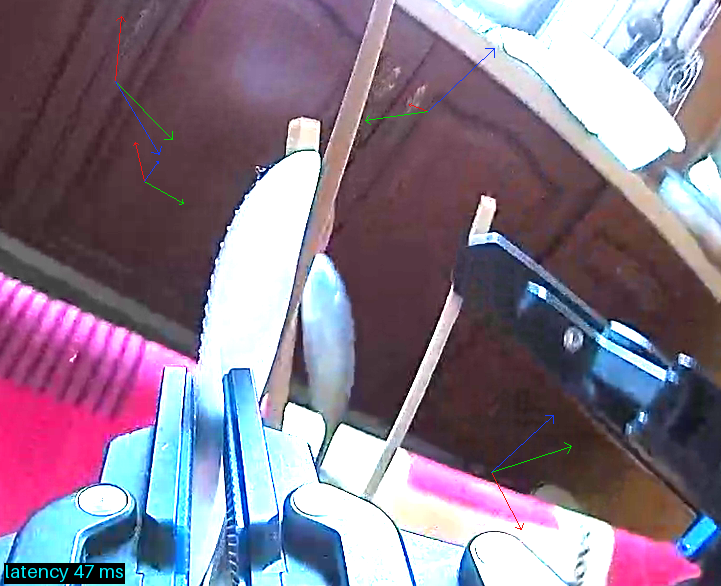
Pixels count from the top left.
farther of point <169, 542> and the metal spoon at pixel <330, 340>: The metal spoon at pixel <330, 340>.
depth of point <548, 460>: 142.8 cm.
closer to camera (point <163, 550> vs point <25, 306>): Point <163, 550>.
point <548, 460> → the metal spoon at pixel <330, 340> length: 142.0 cm.
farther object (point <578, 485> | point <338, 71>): Point <578, 485>.
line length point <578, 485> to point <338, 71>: 112.5 cm.
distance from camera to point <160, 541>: 7.5 cm.
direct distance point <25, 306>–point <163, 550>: 19.6 cm.
